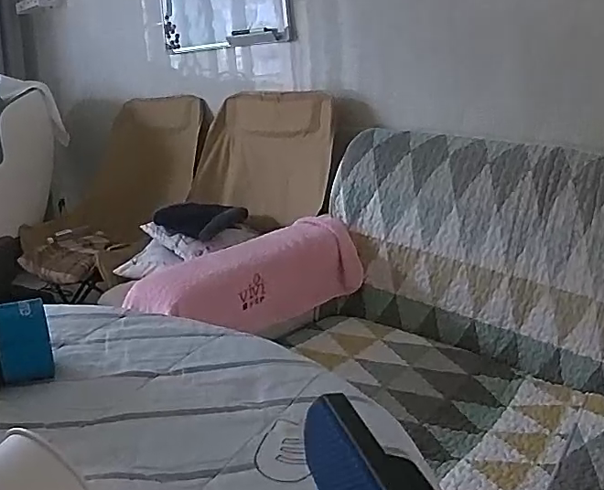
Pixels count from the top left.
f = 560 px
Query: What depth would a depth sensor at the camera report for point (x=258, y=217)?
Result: 1.68 meters
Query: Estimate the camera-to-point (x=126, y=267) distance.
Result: 1.54 meters
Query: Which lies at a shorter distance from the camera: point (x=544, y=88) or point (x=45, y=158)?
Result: point (x=544, y=88)
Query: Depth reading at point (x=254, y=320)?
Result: 1.12 meters
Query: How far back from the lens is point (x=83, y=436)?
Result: 0.33 meters
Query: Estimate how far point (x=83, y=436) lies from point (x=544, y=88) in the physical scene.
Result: 1.25 meters
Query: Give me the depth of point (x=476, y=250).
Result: 1.19 meters
